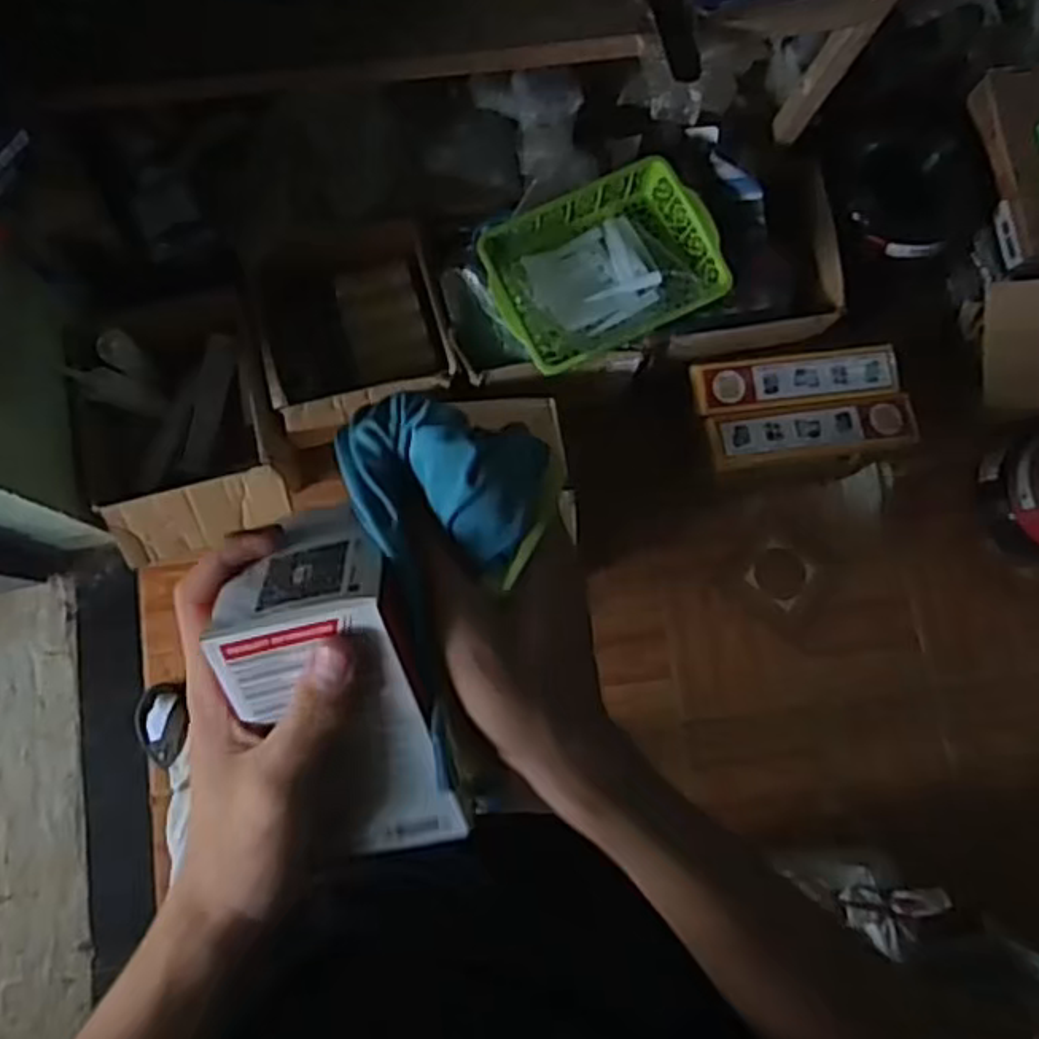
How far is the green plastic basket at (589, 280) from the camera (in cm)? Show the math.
Edges: (497, 315), (713, 220)
Physical size: about 32.1 cm
Apparent size = sqrt((713 - 497)^2 + (315 - 220)^2) = 236 px
Focal length: about 940 px
Distance from the camera = focal length * physical size / apparent size = 940 * 32.1 / 236 = 127.9 cm
